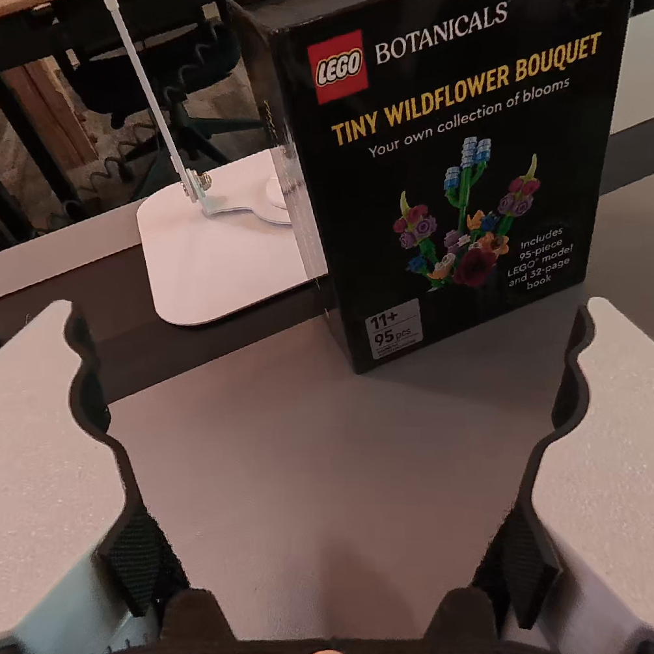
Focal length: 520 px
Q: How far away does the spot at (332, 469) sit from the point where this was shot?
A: Approximately 7.6 inches
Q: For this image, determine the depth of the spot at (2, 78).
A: Approximately 57.3 inches
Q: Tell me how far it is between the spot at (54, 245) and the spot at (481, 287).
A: Approximately 11.6 inches
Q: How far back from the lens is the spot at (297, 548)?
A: Approximately 6.8 inches
